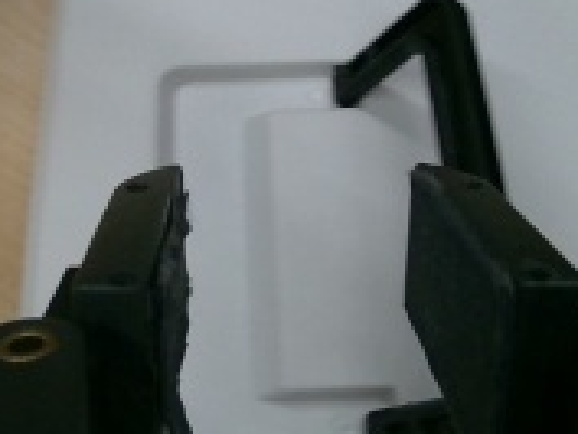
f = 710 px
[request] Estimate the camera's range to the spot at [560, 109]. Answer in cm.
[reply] 21.4
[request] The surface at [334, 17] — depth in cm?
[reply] 21.7
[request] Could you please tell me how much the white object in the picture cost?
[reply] I'm afraid the photo can't show what it cost.
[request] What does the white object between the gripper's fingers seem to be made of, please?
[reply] It seems to be made of smooth plastic.
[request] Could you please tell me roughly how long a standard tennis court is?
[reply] About 24 metres.
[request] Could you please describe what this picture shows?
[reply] Two dark gripper fingers are positioned over a pale, smooth surface with a raised rectangular section and a black angular piece, with a strip of light brown at the left edge.
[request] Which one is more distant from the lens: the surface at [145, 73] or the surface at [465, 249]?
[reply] surface at [145, 73]
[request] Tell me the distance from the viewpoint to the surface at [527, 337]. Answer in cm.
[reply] 7.4
